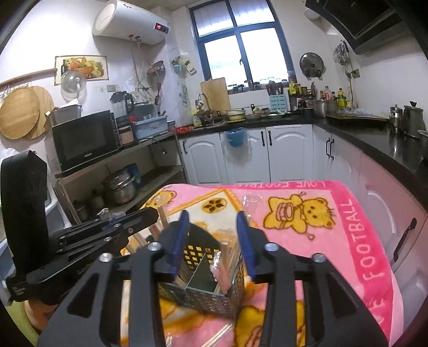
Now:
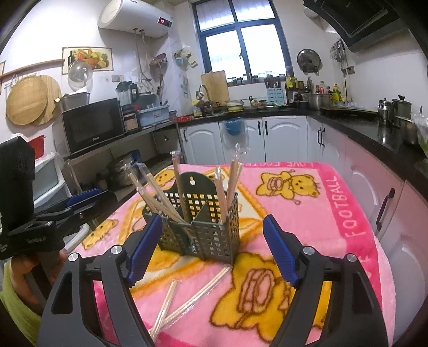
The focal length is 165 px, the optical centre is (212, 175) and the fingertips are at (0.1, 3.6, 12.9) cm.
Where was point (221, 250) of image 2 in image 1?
[222, 309]
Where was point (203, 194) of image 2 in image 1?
[201, 247]
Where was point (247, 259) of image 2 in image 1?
[253, 315]
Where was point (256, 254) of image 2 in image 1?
[263, 310]
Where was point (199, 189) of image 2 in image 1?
[194, 241]
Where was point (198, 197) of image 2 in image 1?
[195, 248]
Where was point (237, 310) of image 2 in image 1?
out of view
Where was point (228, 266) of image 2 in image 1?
[230, 323]
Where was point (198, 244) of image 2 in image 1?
[195, 302]
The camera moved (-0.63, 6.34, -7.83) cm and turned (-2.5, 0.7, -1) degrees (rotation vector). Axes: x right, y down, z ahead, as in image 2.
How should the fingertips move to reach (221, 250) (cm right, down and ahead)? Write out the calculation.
In image 1: (222, 309)
Lens distortion: too large to triangulate
Depth by eye: about 27.4 cm
Right of the camera: about 1.6 cm
Down from the camera: about 13.5 cm
Offset = (right, down, depth) - fingertips = (1.6, 13.5, 27.4) - (0.1, 3.6, 12.9) = (1.5, 9.9, 14.5) cm
Is that point where the fingertips would close? no
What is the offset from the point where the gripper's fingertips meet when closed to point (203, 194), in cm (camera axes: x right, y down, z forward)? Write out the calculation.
In image 1: (201, 247)
Lens distortion: too large to triangulate
Depth by eye: about 32.1 cm
Right of the camera = (x - centre x) * depth / focal length = (203 - 212) * 32.1 / 165 = -1.8 cm
Down from the camera = (y - centre y) * depth / focal length = (194 - 175) * 32.1 / 165 = 3.7 cm
Offset = (right, down, depth) - fingertips = (-1.8, 3.7, 32.1) - (0.1, 3.6, 12.9) = (-1.9, 0.1, 19.2) cm
Is that point where the fingertips would close? no
